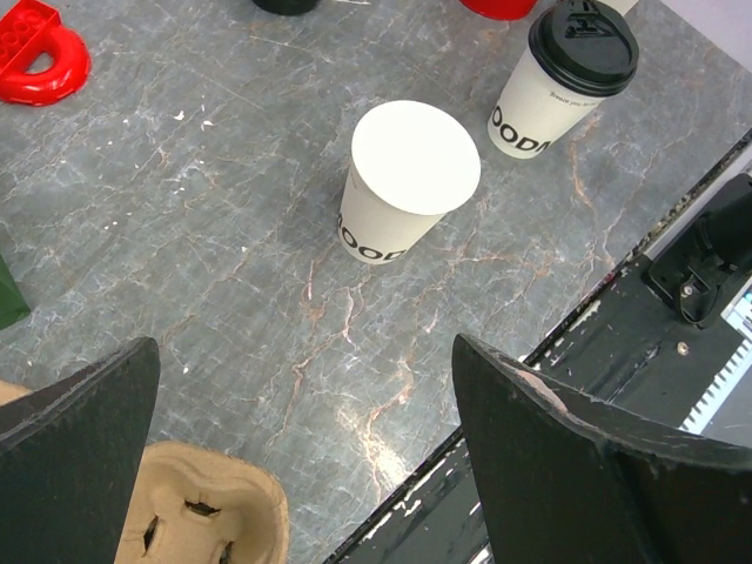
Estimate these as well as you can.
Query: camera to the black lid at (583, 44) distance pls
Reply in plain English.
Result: The scene depth at the black lid at (583, 44) is 39.1 centimetres.
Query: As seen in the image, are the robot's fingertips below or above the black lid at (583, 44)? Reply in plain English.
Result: In the image, the robot's fingertips are below the black lid at (583, 44).
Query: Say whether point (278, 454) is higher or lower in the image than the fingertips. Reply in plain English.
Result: In the image, point (278, 454) appears lower than the fingertips.
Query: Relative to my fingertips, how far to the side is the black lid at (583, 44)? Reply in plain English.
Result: Measured left/right from the fingertips, the black lid at (583, 44) sits 21.6 centimetres to the right.
